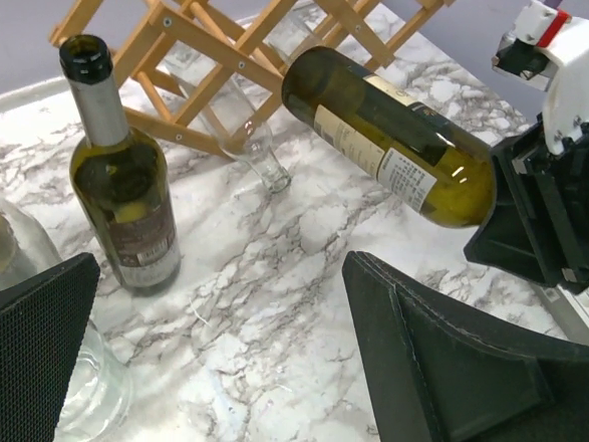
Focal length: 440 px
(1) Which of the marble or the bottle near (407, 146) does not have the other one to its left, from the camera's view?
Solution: The marble.
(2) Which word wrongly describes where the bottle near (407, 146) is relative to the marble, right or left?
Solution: Left.
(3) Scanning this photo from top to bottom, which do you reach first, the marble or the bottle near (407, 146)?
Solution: The bottle.
